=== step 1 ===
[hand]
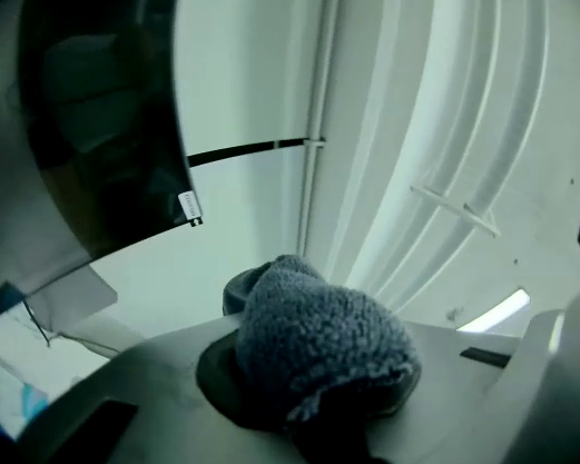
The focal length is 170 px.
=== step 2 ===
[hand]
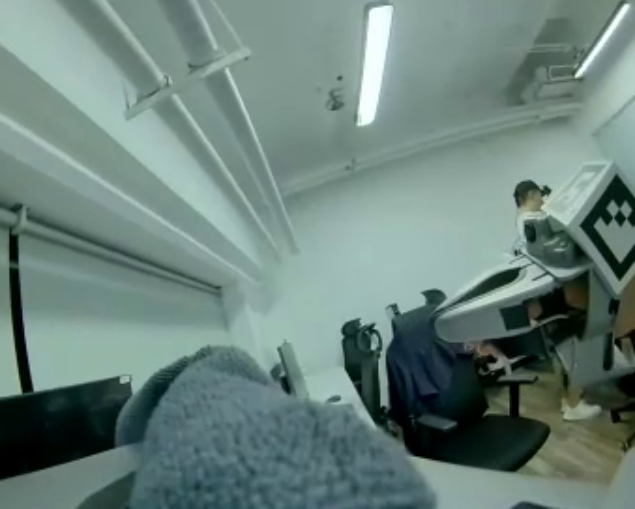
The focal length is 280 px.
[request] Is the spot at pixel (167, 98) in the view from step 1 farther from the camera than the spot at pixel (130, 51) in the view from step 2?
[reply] No.
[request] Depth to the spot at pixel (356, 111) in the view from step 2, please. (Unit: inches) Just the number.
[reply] 94.7
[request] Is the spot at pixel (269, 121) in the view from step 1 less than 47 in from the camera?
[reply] Yes.
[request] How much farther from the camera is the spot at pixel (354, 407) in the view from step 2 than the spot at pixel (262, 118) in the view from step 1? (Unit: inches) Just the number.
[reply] 35.2
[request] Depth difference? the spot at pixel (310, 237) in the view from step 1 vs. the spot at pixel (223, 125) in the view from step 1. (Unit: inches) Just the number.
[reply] 24.2
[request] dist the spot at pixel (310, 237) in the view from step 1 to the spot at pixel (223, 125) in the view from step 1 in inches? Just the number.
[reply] 30.8
